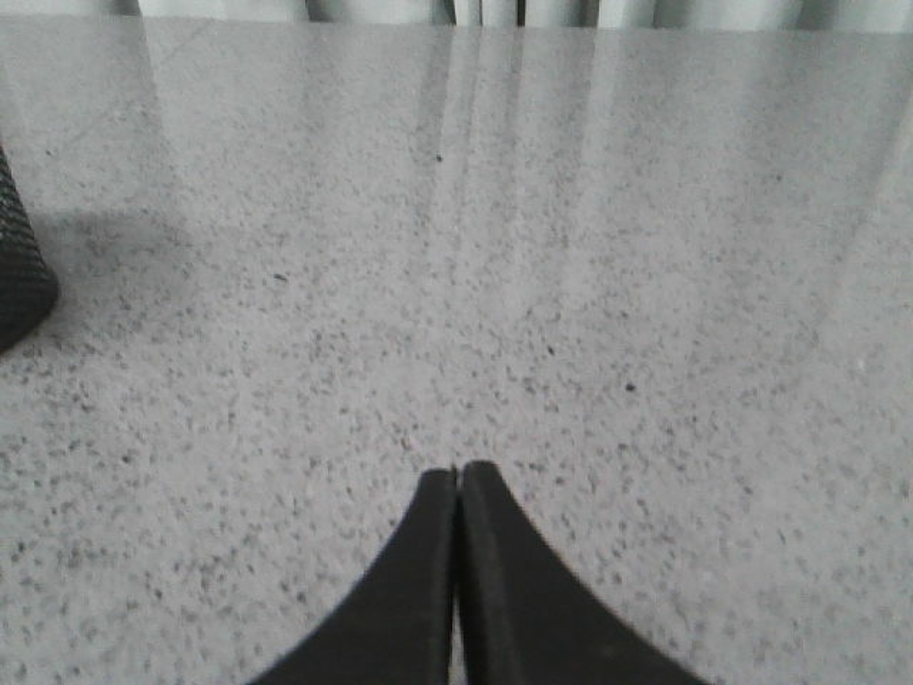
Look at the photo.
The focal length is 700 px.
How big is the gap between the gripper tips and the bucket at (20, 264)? My estimate: 18.0 cm.
